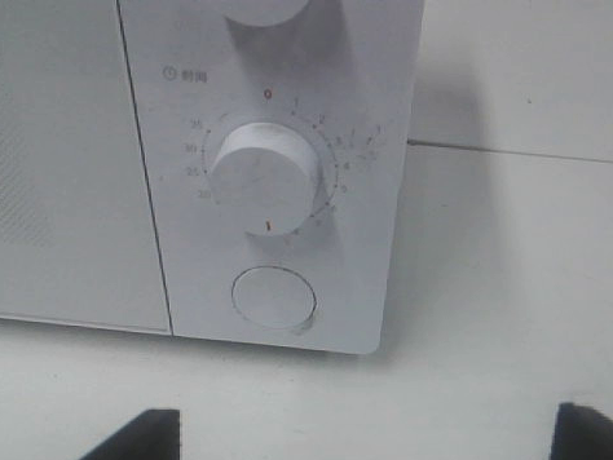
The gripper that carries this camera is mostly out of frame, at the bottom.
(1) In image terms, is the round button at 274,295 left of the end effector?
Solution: yes
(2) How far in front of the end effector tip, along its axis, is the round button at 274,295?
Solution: 0.151 meters
